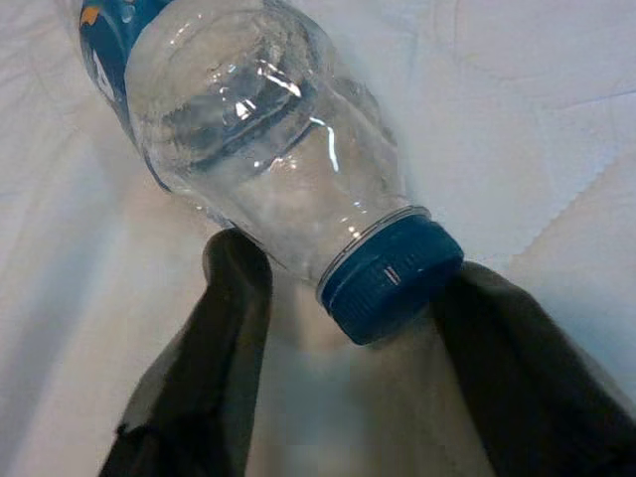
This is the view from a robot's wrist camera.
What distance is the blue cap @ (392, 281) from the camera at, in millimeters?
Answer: About 79 mm.
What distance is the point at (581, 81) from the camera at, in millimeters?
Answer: About 120 mm.
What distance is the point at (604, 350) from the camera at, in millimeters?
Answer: About 86 mm.
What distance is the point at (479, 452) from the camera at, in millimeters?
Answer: About 82 mm.
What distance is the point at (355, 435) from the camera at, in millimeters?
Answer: About 92 mm.
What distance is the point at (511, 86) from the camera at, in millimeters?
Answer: About 126 mm.
